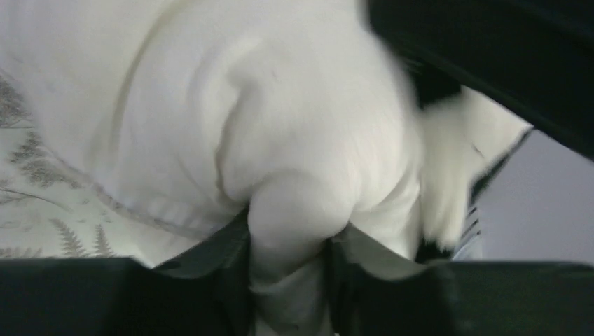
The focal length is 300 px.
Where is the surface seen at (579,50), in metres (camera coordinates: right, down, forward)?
(0.079, -0.034, 0.083)

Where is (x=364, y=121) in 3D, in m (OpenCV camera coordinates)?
(0.024, -0.018, 0.107)

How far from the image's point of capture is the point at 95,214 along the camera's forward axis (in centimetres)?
23.1

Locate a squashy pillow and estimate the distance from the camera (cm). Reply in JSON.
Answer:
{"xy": [280, 140], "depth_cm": 10.1}

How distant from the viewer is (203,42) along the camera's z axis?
100 millimetres

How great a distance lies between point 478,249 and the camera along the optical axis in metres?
0.713

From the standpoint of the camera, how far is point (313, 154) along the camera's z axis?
100 mm

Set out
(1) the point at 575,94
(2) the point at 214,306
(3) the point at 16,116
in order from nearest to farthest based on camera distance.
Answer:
1. (2) the point at 214,306
2. (1) the point at 575,94
3. (3) the point at 16,116

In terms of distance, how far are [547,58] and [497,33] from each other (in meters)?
0.016

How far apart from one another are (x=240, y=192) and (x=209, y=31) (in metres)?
0.056

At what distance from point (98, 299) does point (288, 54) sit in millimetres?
90

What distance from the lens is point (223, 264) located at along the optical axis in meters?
0.073

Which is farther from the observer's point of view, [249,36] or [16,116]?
[16,116]

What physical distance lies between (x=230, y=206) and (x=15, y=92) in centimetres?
19.9

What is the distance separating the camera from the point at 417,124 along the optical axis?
125 mm

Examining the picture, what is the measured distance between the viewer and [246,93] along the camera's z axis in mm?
101

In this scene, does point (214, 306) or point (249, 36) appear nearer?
point (214, 306)

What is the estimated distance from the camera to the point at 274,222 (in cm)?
9.9
